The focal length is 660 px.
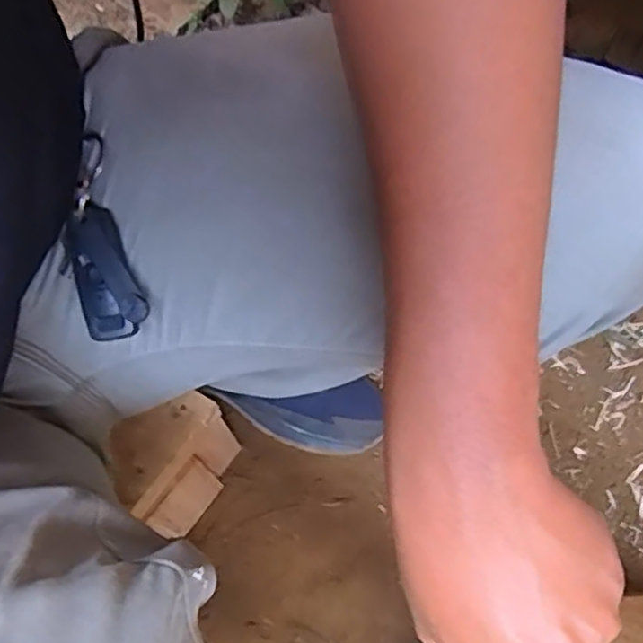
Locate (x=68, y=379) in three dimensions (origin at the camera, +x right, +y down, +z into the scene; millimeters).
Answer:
(-156, 37, 418)

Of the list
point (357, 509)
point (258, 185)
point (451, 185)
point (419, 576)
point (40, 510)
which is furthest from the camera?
point (357, 509)

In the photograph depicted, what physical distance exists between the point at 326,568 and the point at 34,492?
0.374m

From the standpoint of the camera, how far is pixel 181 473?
54.6cm

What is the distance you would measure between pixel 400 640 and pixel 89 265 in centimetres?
43.0

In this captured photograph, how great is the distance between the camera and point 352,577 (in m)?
0.599

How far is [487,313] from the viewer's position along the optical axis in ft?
0.702

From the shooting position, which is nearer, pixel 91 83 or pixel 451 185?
pixel 451 185

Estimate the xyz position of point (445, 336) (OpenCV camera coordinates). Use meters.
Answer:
(0.041, 0.005, 0.215)

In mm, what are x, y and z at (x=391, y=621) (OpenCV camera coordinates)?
(64, 278, 584)

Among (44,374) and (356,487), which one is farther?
(356,487)

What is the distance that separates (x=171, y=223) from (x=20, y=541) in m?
0.186

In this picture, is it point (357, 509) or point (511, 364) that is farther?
point (357, 509)

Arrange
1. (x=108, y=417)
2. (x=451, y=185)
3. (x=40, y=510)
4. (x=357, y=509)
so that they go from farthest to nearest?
(x=357, y=509) > (x=108, y=417) > (x=40, y=510) > (x=451, y=185)

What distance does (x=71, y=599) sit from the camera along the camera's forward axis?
22.5 cm

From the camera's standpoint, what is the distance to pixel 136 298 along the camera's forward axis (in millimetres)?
370

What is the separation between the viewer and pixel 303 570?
0.604m

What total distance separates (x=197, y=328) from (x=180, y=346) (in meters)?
0.022

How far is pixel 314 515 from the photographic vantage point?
625 mm

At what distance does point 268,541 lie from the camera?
0.616m

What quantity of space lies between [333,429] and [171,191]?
1.107 feet

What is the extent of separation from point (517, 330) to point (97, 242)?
0.809 ft

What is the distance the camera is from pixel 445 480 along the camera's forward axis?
217mm
